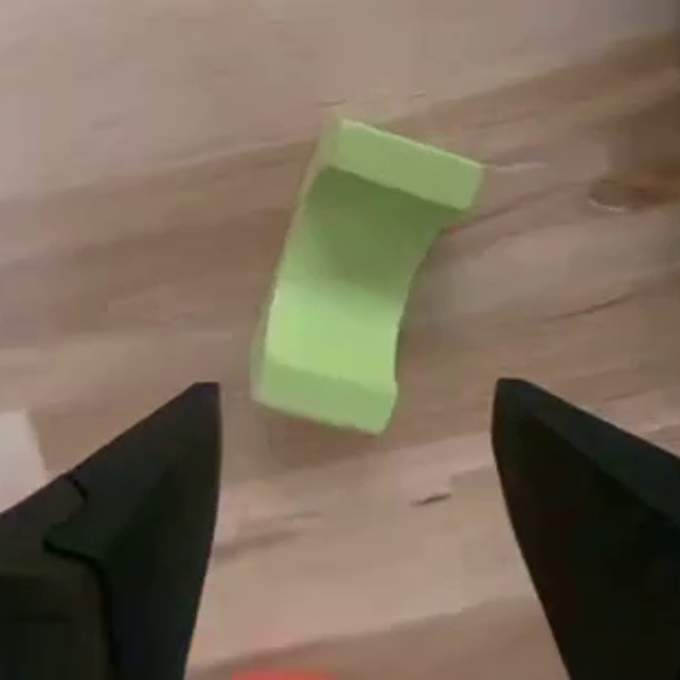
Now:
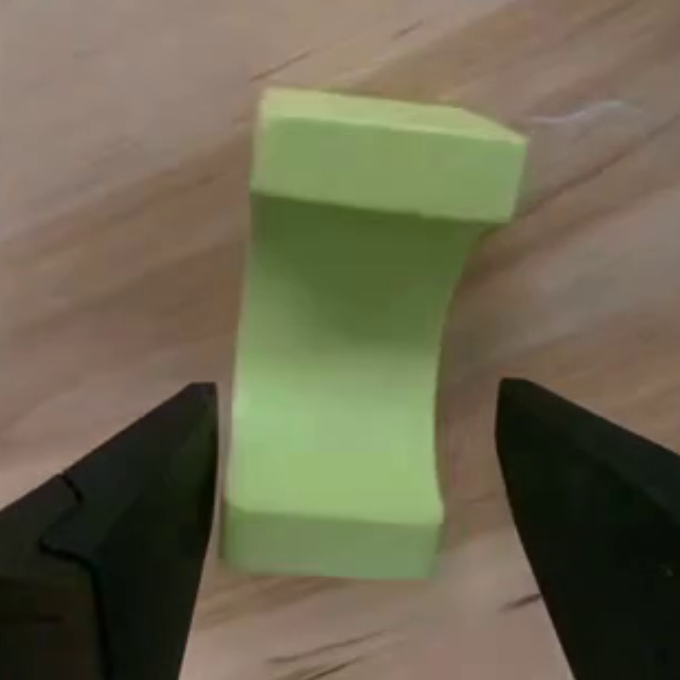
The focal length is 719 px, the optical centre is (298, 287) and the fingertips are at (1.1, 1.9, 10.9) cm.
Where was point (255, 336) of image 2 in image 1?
[297, 258]
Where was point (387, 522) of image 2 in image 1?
[361, 386]
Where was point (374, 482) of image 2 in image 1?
[356, 362]
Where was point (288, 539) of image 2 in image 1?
[297, 387]
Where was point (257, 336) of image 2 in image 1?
[299, 258]
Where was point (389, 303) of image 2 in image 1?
[383, 258]
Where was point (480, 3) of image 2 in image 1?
[466, 88]
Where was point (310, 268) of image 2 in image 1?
[342, 225]
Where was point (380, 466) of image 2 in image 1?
[361, 354]
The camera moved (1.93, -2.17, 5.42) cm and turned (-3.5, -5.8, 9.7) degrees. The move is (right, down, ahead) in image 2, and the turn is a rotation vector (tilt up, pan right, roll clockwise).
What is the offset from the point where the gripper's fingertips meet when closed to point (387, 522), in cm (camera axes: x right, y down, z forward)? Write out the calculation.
In image 1: (361, 386)
Lens distortion: small
Without the rotation = (361, 386) rotated by (3.5, 5.8, -9.7) degrees = (447, 325)
Disparity in y = 325 - 522 = -197 px
Pixels from centre = 325 - 287 = 38 px
Depth = (focal length * move down - pixels from centre * move ahead) / disparity = (719 * (-2.17) - 38 * 5.42) / (-197) = (-1560.23 - 205.96) / (-197) = -1766.19 / (-197) = 9.0 cm
Right of the camera = (x - centre x) * depth / focal length = (387 - 298) * 9.0 / 719 = 1.1 cm
Down from the camera = (y - centre y) * depth / focal length = (522 - 287) * 9.0 / 719 = 2.9 cm
From the fingertips = (right, down, depth) - fingertips = (1.1, 2.9, 9.0) - (1.1, 1.9, 10.9) = (0.0, 1.0, -1.9) cm
Would closing now pinch that exact spot? yes
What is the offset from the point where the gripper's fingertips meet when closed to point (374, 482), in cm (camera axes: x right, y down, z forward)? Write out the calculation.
In image 1: (356, 362)
Lens distortion: small
Without the rotation = (356, 362) rotated by (3.5, 5.8, -9.7) degrees = (438, 302)
Disparity in y = 302 - 482 = -180 px
Pixels from centre = 302 - 287 = 15 px
Depth = (focal length * move down - pixels from centre * move ahead) / disparity = (719 * (-2.17) - 15 * 5.42) / (-180) = (-1560.23 - 81.3) / (-180) = -1641.53 / (-180) = 9.1 cm
Right of the camera = (x - centre x) * depth / focal length = (374 - 298) * 9.1 / 719 = 1.0 cm
Down from the camera = (y - centre y) * depth / focal length = (482 - 287) * 9.1 / 719 = 2.5 cm
From the fingertips = (right, down, depth) - fingertips = (1.0, 2.5, 9.1) - (1.1, 1.9, 10.9) = (-0.1, 0.6, -1.8) cm
Would closing now pinch that exact spot? yes
